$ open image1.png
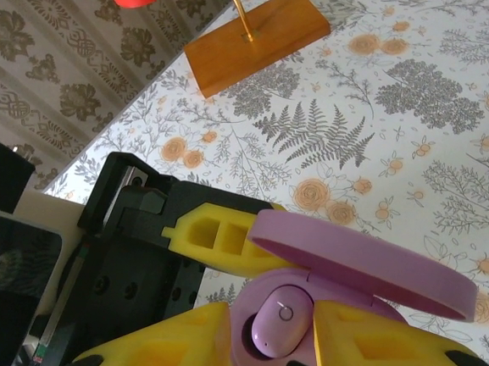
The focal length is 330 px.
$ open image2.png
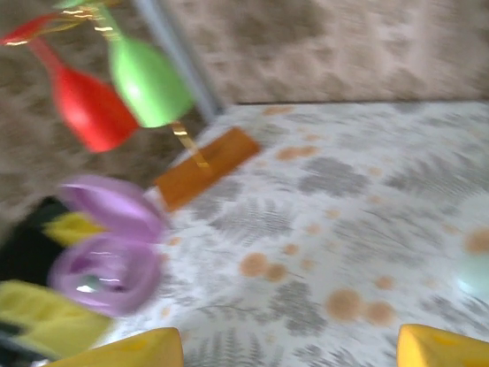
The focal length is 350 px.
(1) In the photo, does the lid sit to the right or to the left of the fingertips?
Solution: Left
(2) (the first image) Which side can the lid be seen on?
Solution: Right
